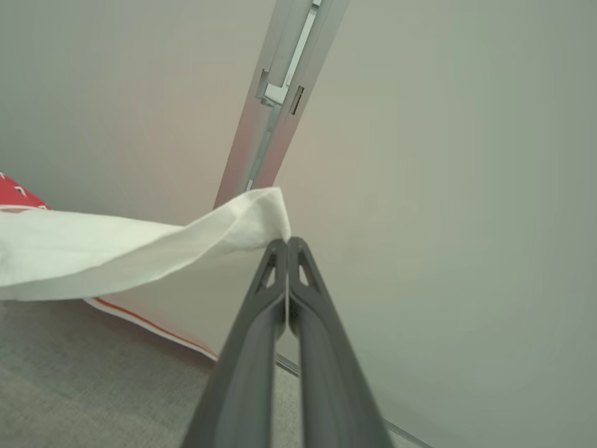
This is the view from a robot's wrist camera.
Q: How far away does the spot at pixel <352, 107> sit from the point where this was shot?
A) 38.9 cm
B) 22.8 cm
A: A
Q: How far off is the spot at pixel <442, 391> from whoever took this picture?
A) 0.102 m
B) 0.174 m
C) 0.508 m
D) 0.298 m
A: C
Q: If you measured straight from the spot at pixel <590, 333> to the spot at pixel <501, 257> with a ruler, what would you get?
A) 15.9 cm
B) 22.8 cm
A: A
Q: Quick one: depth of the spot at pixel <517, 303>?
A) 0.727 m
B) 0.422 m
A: B
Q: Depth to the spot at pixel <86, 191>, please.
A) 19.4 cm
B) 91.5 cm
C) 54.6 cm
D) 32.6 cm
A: C
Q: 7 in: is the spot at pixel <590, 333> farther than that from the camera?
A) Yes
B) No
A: A
